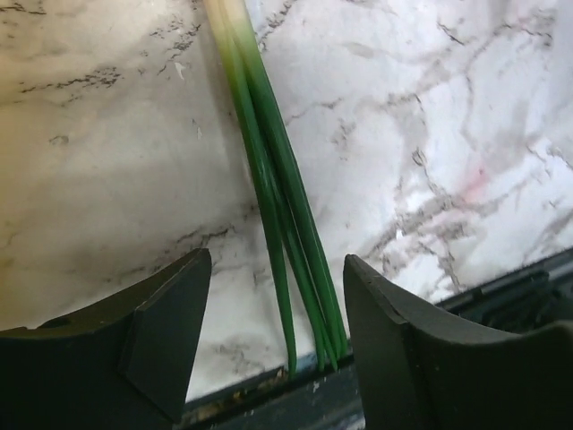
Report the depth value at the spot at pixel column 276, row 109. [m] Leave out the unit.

0.151

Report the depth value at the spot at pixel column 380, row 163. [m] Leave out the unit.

0.203

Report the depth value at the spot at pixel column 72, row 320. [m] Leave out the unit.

0.077

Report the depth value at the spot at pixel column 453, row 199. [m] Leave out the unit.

0.247

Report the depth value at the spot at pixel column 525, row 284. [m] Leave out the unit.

0.352

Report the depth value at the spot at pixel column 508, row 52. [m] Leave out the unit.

0.222

